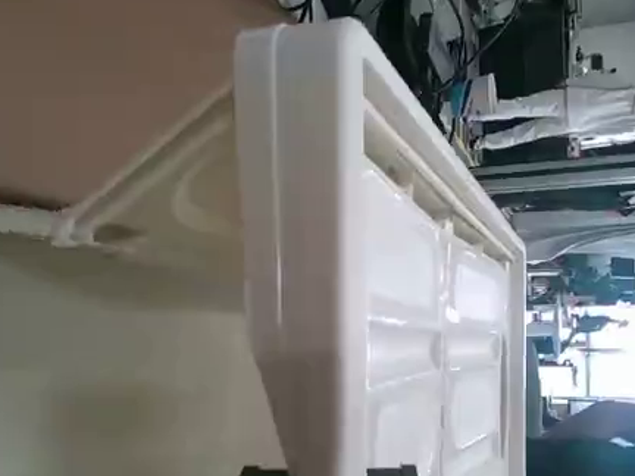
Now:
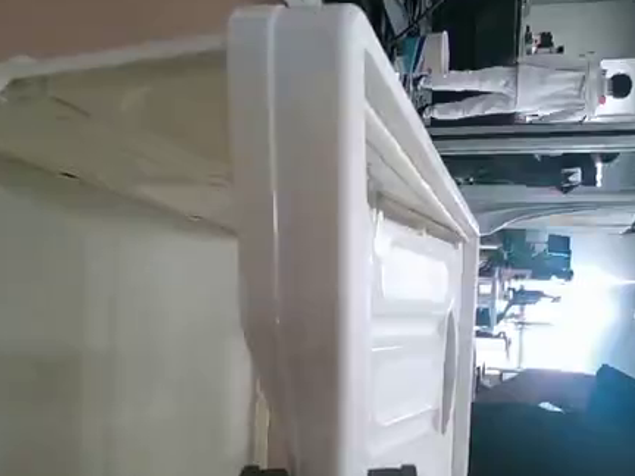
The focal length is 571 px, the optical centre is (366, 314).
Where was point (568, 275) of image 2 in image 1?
[634, 298]
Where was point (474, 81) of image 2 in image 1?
[523, 108]
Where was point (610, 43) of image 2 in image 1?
out of view
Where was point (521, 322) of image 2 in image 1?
[587, 349]
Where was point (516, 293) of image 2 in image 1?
[580, 319]
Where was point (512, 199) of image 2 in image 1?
[570, 223]
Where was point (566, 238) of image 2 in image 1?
[631, 260]
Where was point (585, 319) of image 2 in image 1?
out of view
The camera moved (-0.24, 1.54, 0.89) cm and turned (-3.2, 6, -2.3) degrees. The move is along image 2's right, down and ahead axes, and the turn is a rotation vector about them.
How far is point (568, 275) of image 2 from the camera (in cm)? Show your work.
In image 1: (634, 298)
Lens distortion: small
With the camera's turn undone = (634, 298) rotated by (3.2, -6, 2.3) degrees = (566, 277)
Parallax in x = 566 - 568 = -2 px, too small to triangulate
Estimated depth: about 616.5 cm
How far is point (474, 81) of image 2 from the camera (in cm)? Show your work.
In image 1: (523, 108)
Lens distortion: small
With the camera's turn undone = (523, 108) rotated by (3.2, -6, 2.3) degrees = (472, 82)
Parallax in x = 472 - 474 = -2 px, too small to triangulate
Estimated depth: about 386.0 cm
